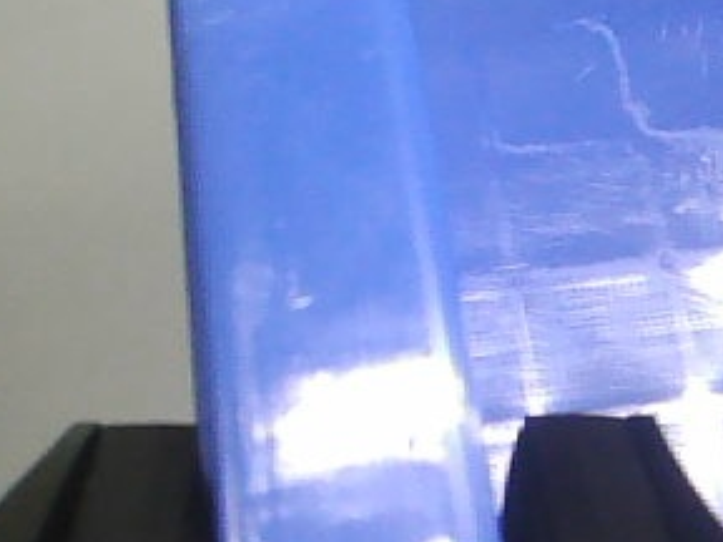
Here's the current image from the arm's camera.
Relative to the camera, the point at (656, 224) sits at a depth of 28cm.
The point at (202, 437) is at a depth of 10cm.
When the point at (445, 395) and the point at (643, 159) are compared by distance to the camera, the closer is the point at (445, 395).
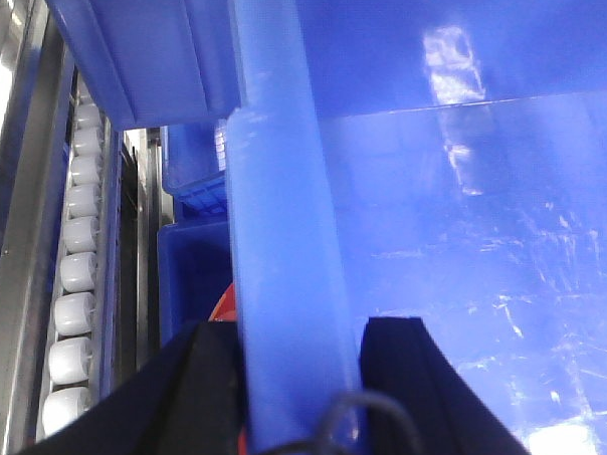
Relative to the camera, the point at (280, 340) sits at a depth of 10cm.
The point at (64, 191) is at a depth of 49cm.
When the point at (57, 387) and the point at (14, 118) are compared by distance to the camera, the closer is the point at (57, 387).
